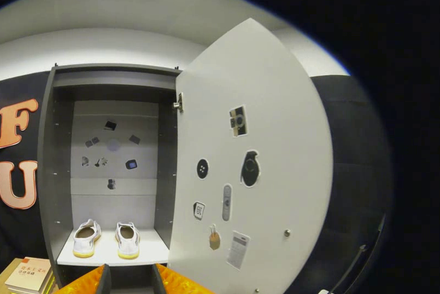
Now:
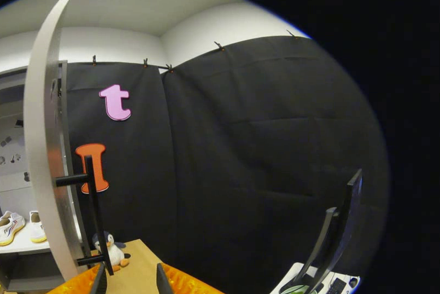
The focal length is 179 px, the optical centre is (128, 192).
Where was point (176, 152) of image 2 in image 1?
hidden
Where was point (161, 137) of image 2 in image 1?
hidden
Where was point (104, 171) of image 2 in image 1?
hidden
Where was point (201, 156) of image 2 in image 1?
hidden
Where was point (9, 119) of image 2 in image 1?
[98, 118]
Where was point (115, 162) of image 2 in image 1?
hidden
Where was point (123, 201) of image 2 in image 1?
hidden
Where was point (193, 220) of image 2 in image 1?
hidden
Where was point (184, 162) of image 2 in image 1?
hidden
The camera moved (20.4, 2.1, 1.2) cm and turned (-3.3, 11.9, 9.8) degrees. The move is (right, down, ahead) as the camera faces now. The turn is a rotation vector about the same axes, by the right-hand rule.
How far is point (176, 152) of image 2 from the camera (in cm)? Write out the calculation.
Match in image 1: hidden, so can't triangulate
Depth by eye ≈ 117.5 cm
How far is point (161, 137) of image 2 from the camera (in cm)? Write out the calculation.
Match in image 1: hidden, so can't triangulate
Depth by eye ≈ 112.6 cm
